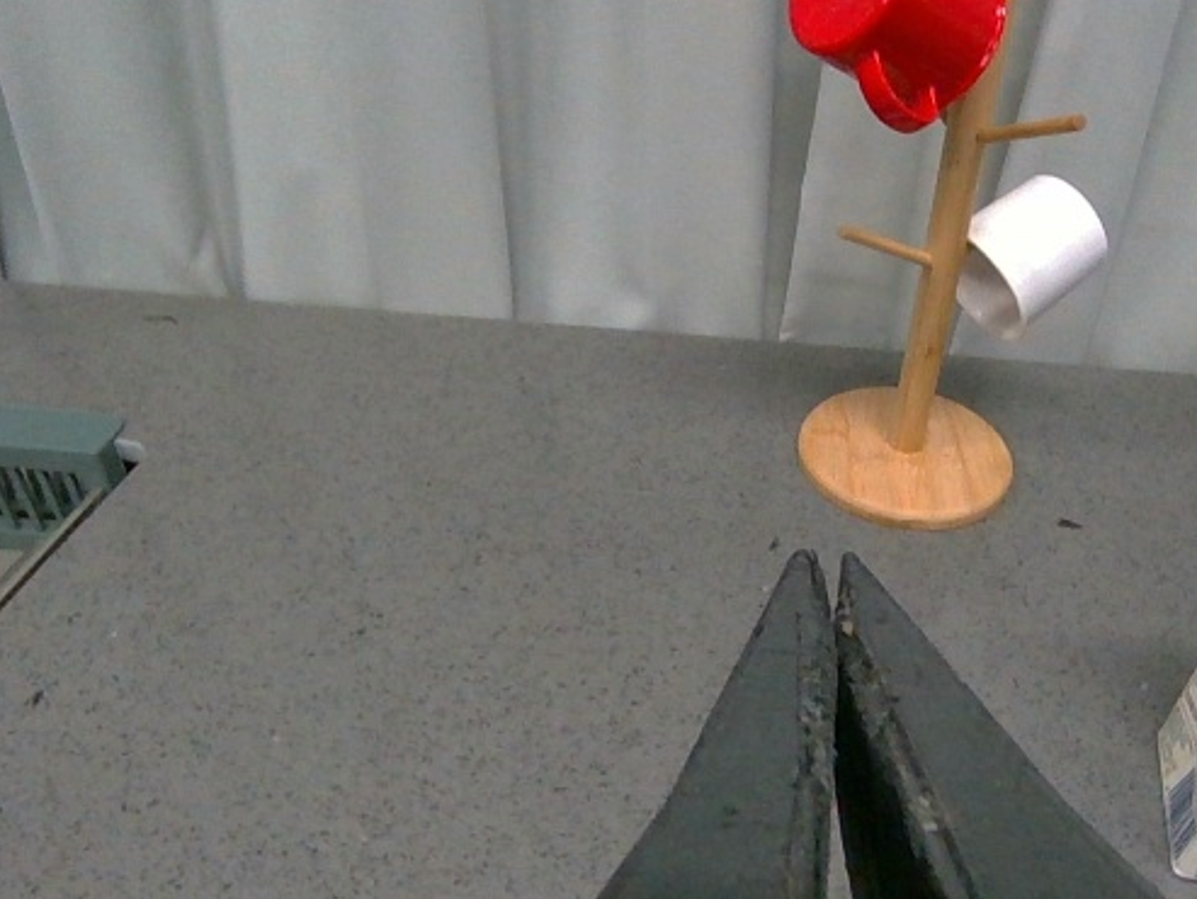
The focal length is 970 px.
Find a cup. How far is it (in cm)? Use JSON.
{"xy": [1040, 236], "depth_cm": 50.8}
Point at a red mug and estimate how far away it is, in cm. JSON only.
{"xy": [899, 6], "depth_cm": 38.8}
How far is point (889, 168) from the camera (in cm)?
62.3
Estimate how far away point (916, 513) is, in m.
0.539
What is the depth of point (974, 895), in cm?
5.9
